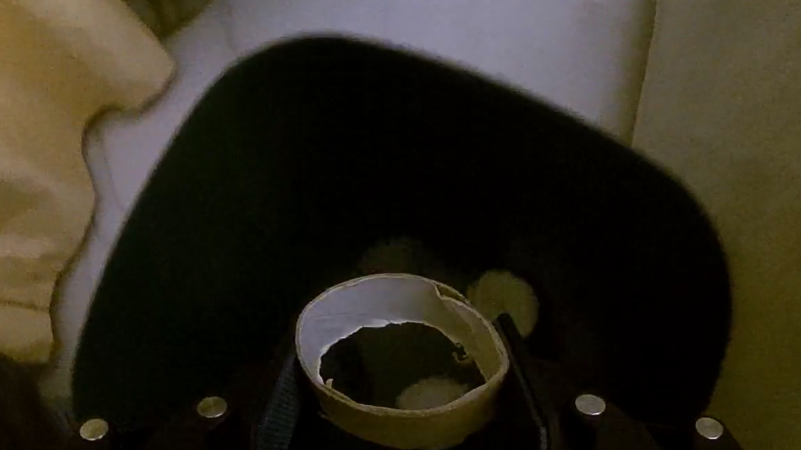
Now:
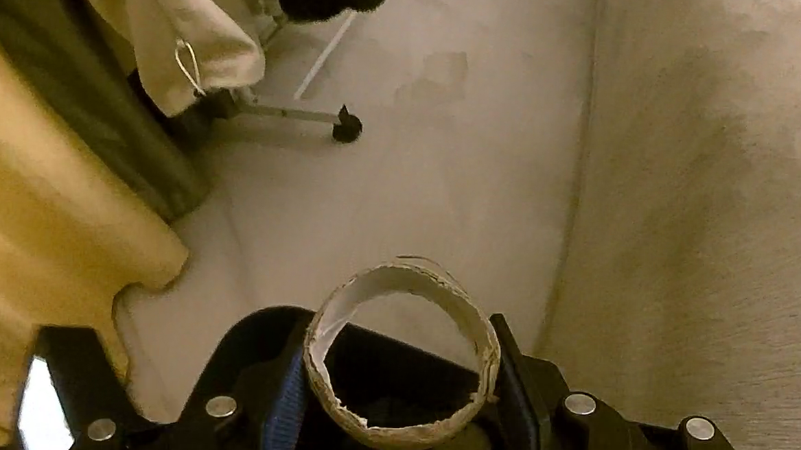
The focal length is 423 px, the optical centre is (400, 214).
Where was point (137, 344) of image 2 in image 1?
[108, 178]
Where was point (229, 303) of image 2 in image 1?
hidden
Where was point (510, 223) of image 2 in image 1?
[562, 53]
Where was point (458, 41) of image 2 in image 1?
out of view
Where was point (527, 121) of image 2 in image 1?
out of view
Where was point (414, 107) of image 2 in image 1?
out of view
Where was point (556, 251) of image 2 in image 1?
[614, 93]
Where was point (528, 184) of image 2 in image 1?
[584, 18]
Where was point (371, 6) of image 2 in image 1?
out of view
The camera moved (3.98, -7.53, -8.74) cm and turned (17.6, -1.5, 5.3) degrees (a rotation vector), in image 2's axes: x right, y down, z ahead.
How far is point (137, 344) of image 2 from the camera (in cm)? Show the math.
In image 1: (108, 178)
Lens distortion: too large to triangulate
Depth ≈ 57.0 cm
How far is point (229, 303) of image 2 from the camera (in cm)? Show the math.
In image 1: hidden, so can't triangulate
Depth ≈ 58.0 cm
